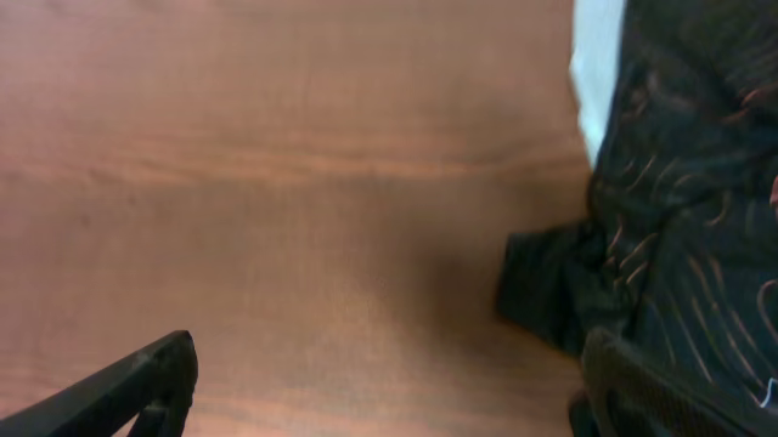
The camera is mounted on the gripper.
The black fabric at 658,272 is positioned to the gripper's right.
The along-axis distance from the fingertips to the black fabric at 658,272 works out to 14.6 centimetres.
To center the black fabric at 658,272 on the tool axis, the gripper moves 17.6 centimetres to the right and 6.7 centimetres down.
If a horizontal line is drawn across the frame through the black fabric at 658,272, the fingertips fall below it.
